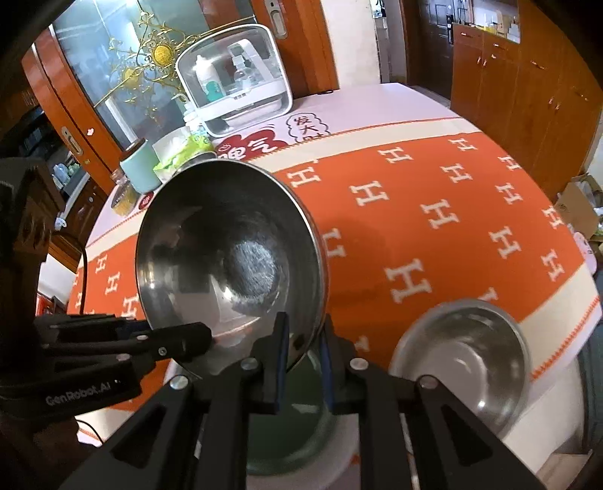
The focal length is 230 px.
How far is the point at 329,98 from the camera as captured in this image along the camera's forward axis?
563 millimetres

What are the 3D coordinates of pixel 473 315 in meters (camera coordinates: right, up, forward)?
(0.159, -0.052, 0.166)

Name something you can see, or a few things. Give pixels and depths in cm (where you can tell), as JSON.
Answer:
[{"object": "clear box", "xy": [234, 94]}, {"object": "mint cup", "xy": [141, 170], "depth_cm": 44.2}]

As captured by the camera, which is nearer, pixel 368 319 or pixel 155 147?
pixel 368 319

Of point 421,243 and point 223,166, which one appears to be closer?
point 223,166

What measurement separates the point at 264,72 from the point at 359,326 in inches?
23.23

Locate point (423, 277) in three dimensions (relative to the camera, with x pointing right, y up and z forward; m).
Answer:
(0.140, -0.021, 0.242)

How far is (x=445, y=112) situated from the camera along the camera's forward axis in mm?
426

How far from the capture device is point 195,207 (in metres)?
0.14

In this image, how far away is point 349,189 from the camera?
0.34 metres

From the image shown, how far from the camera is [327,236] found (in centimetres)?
30.2

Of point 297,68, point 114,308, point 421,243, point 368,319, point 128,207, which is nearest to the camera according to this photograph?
point 368,319

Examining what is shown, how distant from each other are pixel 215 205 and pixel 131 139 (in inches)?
27.44

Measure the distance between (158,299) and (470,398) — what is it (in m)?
0.30

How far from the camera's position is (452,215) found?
0.27 metres

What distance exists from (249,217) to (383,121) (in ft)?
1.52

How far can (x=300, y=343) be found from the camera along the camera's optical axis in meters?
0.11

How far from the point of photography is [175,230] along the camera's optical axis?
0.14 m
